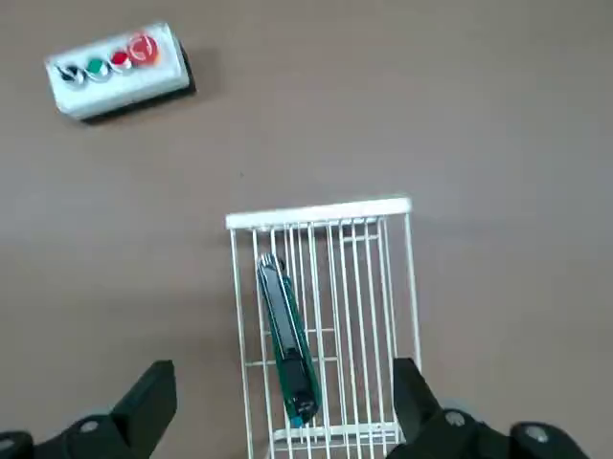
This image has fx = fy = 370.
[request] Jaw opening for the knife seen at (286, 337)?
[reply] ~0.04 meters
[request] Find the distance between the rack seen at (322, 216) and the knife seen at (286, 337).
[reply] ~0.16 meters
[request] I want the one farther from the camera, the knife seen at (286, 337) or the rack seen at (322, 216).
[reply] the knife
